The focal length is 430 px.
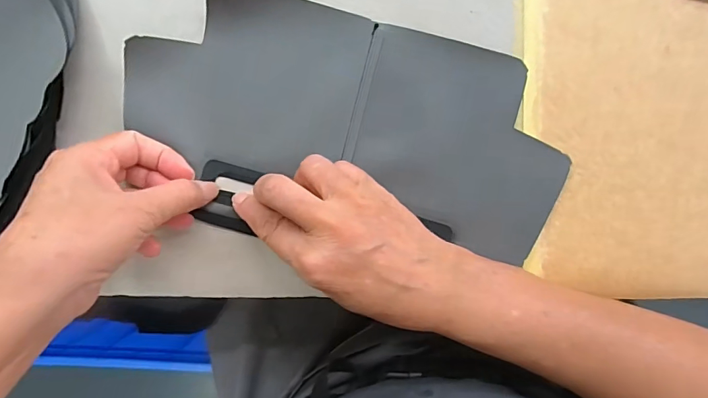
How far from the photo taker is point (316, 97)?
0.295 metres

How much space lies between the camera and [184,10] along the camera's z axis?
30.2 centimetres

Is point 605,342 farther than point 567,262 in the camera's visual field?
No

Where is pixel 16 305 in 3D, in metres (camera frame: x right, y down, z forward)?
(-0.149, 0.047, 0.208)

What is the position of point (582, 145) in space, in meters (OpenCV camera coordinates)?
(0.155, -0.036, 0.276)

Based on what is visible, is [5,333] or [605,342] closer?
[5,333]

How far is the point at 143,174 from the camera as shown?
30.4 centimetres

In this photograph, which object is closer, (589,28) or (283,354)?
(589,28)

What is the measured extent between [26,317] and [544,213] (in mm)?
289

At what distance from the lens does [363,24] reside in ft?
0.942

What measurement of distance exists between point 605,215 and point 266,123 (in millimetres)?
241

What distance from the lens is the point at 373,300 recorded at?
254 mm

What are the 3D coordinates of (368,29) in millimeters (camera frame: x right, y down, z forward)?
(11, -114, 287)

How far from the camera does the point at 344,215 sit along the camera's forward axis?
0.250m

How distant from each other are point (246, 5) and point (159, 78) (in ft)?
0.249

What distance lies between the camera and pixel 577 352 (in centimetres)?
24.6

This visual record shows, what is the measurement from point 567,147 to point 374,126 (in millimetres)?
132

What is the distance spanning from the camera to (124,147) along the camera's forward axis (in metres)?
0.284

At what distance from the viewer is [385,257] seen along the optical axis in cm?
25.1

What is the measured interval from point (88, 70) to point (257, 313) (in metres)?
0.252

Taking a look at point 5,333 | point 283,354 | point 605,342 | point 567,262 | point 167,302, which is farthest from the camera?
point 167,302

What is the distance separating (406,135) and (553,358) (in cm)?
16.8

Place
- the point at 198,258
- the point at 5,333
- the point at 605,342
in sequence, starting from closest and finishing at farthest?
the point at 5,333
the point at 605,342
the point at 198,258
